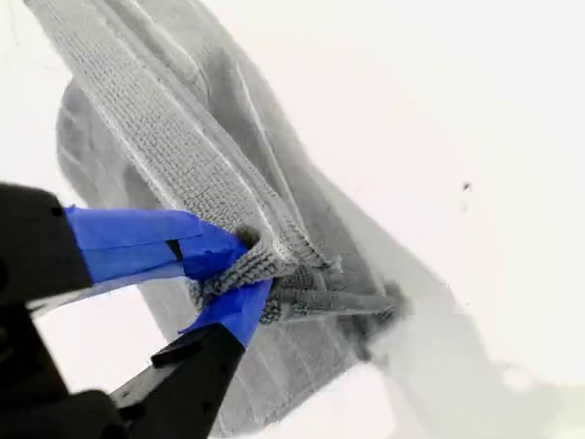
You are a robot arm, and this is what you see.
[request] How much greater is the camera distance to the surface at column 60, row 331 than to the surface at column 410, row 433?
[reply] 6.7 inches.
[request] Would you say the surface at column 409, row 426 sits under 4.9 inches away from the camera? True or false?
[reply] False.
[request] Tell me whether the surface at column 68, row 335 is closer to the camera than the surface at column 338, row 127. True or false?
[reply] False.
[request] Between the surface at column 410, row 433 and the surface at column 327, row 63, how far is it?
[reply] 6.3 inches.
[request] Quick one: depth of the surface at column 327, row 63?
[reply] 7.2 inches.
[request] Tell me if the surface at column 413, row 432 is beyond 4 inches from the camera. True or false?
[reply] True.
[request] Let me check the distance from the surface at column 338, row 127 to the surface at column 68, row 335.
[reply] 11.4 inches.
